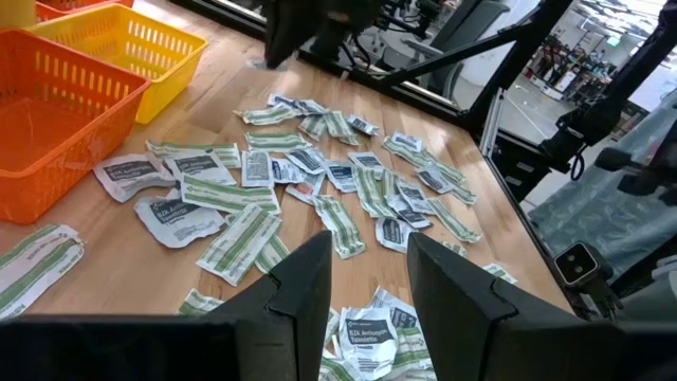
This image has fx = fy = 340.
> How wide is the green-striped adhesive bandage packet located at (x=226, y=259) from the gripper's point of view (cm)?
3.4 cm
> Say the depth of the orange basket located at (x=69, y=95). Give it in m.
0.310 m
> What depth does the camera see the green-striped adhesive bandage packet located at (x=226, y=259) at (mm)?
267 mm
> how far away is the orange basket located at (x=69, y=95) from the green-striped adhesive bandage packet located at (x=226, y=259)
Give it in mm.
217 mm
